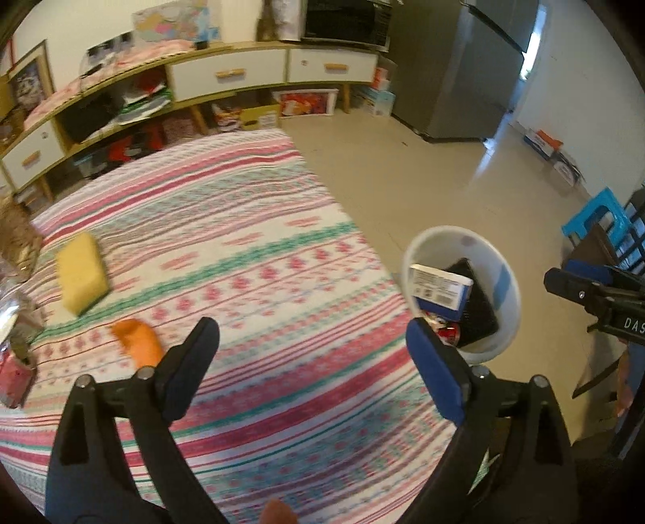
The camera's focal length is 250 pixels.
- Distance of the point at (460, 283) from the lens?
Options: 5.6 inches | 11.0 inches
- 11.0 inches
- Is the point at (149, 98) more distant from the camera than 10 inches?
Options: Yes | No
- Yes
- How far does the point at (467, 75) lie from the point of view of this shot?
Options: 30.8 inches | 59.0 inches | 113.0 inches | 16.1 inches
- 30.8 inches
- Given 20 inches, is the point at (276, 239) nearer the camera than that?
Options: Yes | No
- Yes
